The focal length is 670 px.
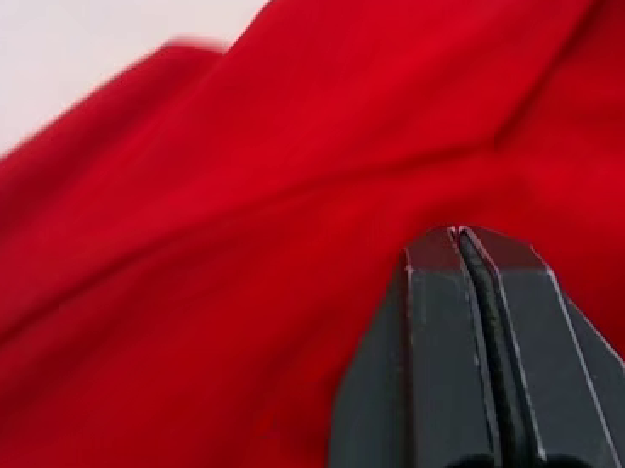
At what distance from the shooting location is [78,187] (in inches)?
4.80

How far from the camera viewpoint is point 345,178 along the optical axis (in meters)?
0.116

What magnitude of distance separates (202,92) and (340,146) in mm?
33

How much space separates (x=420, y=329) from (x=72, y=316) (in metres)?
0.057

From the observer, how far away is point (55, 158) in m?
0.126

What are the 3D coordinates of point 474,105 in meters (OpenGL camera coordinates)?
(0.033, 0.026, -0.131)

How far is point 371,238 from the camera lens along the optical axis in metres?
0.104

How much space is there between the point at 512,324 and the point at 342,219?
0.046 meters

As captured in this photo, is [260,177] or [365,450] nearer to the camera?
[365,450]

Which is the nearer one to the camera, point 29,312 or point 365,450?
point 365,450

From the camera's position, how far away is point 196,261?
105 millimetres

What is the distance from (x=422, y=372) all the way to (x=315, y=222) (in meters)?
0.050

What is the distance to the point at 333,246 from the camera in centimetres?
10.4

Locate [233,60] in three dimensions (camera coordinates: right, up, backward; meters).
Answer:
(-0.017, 0.037, -0.145)

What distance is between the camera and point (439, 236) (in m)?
0.084

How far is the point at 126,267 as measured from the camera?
105mm

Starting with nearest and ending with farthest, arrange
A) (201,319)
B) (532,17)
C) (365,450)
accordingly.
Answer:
(365,450) < (201,319) < (532,17)

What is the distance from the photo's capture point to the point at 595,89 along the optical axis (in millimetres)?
141

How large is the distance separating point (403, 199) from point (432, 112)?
0.089 ft

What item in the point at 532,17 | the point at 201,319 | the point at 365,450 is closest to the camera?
the point at 365,450

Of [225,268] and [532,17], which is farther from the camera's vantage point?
[532,17]

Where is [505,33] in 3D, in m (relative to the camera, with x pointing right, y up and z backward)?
(0.044, 0.046, -0.148)
